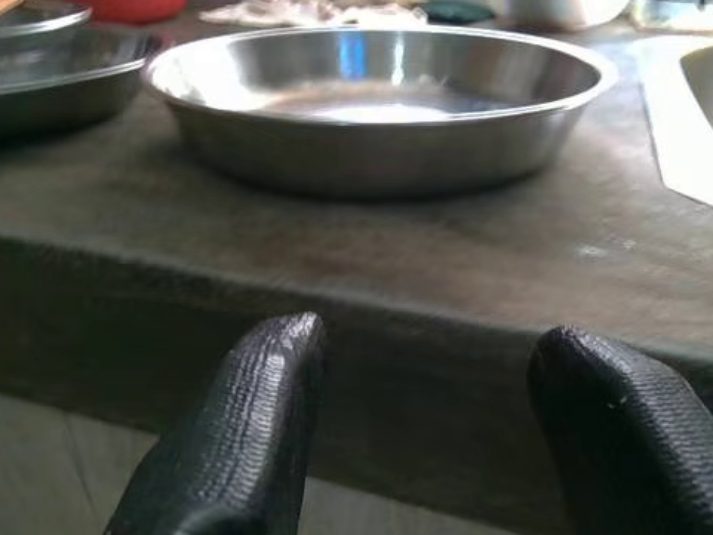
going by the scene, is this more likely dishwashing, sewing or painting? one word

Dishwashing

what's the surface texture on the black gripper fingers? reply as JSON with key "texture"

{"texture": "ridged"}

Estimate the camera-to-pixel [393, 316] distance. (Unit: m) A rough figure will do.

0.16 m

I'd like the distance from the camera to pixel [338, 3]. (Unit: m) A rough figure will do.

0.65 m

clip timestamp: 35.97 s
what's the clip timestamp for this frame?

35.97 s

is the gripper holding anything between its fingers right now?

No, it's empty

